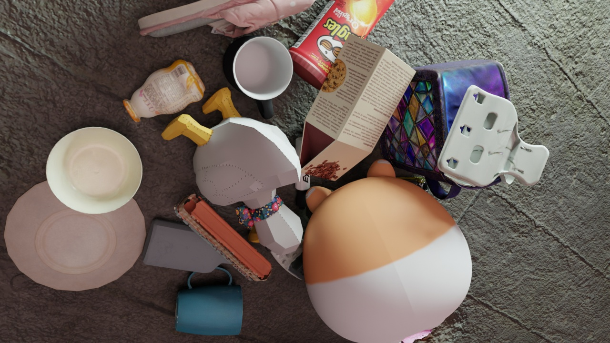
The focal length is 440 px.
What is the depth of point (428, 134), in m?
0.653
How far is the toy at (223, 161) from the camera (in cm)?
63.6
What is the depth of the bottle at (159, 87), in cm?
61.3
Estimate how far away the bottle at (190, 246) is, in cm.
70.7
